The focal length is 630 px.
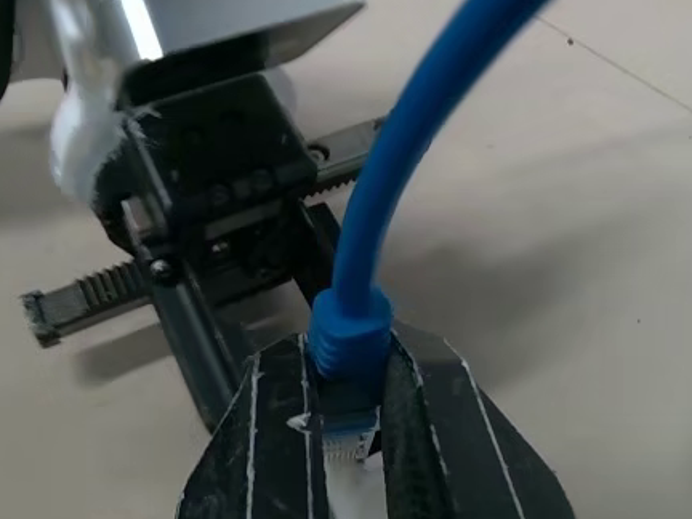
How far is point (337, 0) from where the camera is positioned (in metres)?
0.102

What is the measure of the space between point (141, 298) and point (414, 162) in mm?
113

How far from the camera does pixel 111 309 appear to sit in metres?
0.158

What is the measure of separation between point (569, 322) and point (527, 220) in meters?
0.042

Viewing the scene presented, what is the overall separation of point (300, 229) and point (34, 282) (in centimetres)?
8.3

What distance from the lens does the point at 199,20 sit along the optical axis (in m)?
0.092

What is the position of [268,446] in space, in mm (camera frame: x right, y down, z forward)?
(-8, 20, 66)

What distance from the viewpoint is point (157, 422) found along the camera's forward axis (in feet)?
0.471

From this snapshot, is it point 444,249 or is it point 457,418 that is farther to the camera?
point 444,249

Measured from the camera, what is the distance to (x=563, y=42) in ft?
0.949

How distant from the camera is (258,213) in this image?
0.446 feet

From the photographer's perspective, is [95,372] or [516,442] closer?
[516,442]

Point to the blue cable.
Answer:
[422, 136]

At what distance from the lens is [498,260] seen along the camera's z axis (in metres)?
0.190

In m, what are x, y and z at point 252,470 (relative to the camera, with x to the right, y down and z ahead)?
(-0.010, 0.022, 0.064)

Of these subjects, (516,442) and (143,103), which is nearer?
(516,442)

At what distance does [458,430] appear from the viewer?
0.068m

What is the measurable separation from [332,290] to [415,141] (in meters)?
0.025
